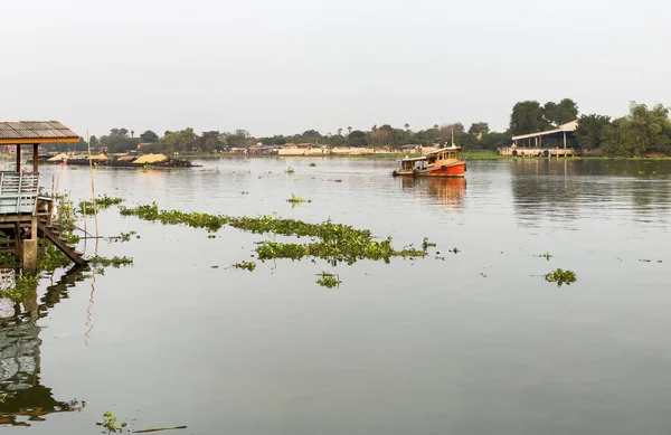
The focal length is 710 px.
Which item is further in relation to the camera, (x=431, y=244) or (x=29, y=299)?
(x=431, y=244)

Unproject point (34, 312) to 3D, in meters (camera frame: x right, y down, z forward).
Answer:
(-7.94, 2.50, 18.64)

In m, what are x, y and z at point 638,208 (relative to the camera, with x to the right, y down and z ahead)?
(19.69, -0.58, 46.06)

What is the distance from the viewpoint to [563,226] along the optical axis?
36812 millimetres

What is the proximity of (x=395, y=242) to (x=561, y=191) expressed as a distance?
35.4m

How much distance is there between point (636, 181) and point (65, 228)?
61.2 meters

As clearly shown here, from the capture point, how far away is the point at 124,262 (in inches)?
1016

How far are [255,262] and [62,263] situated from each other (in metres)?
6.80

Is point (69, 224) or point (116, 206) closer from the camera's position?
point (69, 224)

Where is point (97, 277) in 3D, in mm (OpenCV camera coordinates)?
(-7782, 1977, 23172)

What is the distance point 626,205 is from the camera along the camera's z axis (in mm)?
48500

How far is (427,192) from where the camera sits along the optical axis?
61.2 m

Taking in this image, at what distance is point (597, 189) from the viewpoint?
210 feet

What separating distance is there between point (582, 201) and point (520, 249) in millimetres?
24961

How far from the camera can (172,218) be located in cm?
3919

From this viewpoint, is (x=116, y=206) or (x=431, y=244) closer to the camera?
(x=431, y=244)

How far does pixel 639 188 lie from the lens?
212 ft

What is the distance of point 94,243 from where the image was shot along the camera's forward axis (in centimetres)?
3109

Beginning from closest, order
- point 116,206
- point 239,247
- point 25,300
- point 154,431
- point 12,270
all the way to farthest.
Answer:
point 154,431
point 25,300
point 12,270
point 239,247
point 116,206

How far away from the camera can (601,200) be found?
52250mm

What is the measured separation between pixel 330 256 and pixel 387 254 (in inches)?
85.9

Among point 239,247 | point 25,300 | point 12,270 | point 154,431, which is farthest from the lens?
point 239,247

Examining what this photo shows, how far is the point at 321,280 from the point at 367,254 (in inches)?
198
